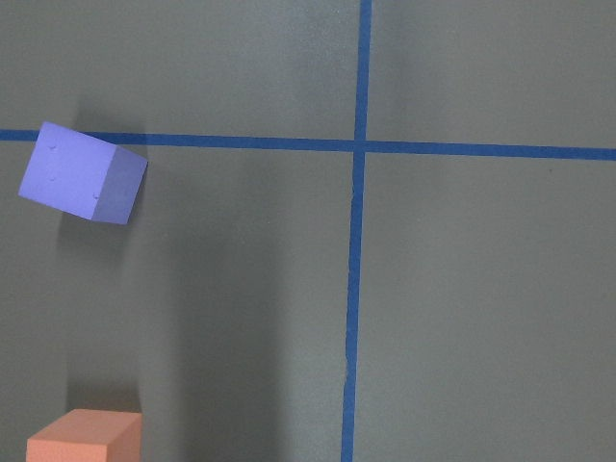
Could you estimate how far the surface at (208, 201) is from the camera? Roughly is fine.
Answer:
15 in
Estimate how far from the lens the surface at (459, 30) is. Roughly is fine.
Answer:
15 in
Check whether the distance from the camera to the surface at (558, 62) is below 20 in.
Answer:
Yes
Please report the distance between the lens and the surface at (32, 188). Roughly is fine.
Answer:
13 in
Find the distance between the surface at (391, 301) and the camera. Roughly is fine.
Answer:
15 in
camera to the surface at (232, 211) distance pls
Roughly is fine.
Answer:
15 in
In this image, is the surface at (369, 302) over 28 in away from the camera?
Answer:
No
